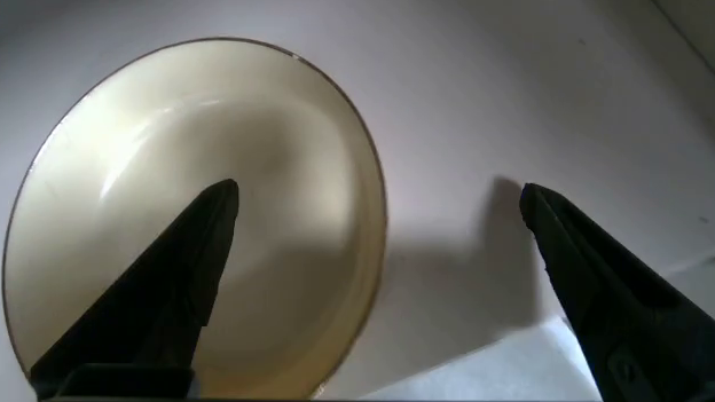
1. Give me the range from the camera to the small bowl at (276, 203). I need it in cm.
About 15.5 cm
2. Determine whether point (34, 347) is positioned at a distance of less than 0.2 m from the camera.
Yes
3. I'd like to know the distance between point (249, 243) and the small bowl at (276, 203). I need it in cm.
About 2.0 cm
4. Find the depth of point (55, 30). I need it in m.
About 0.196 m
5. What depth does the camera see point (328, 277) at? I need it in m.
About 0.145 m
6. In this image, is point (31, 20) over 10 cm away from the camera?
Yes
